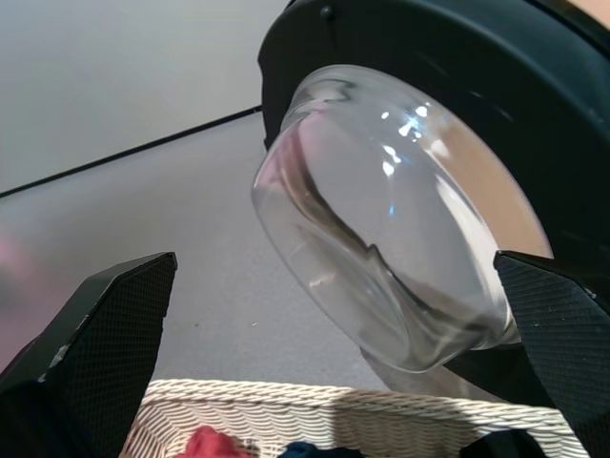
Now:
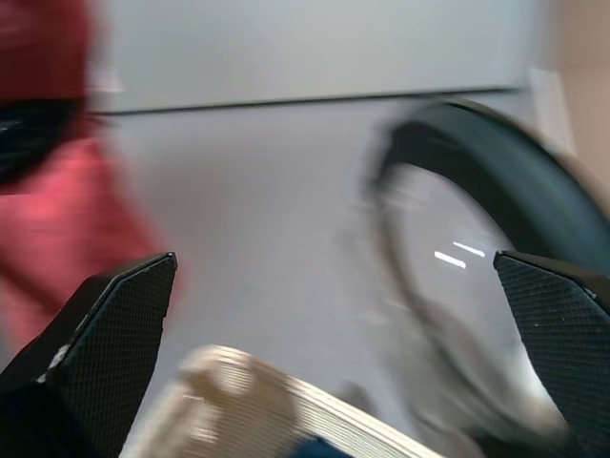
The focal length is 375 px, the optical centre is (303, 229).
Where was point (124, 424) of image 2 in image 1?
on the gripper
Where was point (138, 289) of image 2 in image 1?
on the gripper
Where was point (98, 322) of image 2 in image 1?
on the gripper
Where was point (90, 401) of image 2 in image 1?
on the gripper
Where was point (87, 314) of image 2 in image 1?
on the gripper
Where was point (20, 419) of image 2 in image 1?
on the gripper
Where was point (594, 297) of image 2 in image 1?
on the gripper
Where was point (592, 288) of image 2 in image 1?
on the gripper
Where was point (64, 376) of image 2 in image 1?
on the gripper
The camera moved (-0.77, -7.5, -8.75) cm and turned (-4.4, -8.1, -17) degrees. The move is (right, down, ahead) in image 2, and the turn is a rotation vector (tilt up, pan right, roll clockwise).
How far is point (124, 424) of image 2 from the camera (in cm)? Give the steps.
In image 1: it moves with the camera, so can't triangulate
Depth ~ 7.2 cm
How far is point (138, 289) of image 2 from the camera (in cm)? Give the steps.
In image 1: it moves with the camera, so can't triangulate
Depth ~ 8.1 cm
